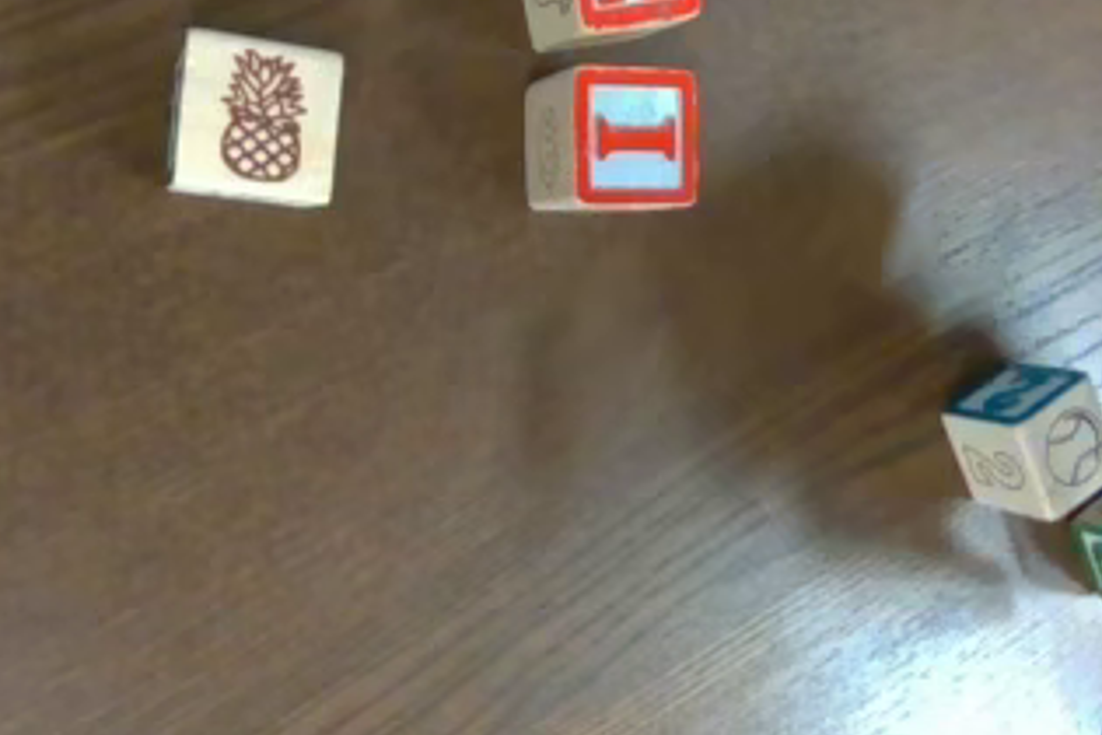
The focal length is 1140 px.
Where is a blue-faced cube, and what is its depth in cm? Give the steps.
Position in the image: (1030, 442)
Edges: (1005, 372), (1062, 515)
Size in the image = √((1062 - 1005)² + (515 - 372)²) = 154 px
True size ≈ 4.2 cm
Distance from the camera = focal length · true size / size in the image = 1140 · 4.2 / 154 = 31.1 cm
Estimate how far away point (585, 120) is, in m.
0.248
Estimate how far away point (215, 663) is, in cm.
25.5
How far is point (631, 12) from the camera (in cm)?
25.0
